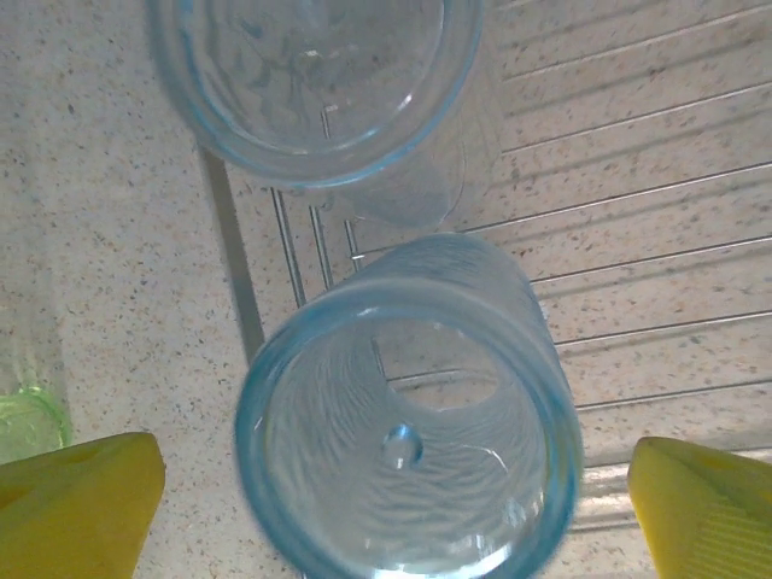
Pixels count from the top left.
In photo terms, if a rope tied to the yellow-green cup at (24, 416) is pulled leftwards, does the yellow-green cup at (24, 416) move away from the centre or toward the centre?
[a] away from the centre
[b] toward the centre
[a]
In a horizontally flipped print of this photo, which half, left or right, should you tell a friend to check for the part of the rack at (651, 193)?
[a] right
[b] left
[b]
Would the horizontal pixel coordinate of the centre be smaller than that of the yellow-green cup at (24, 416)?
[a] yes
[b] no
[b]
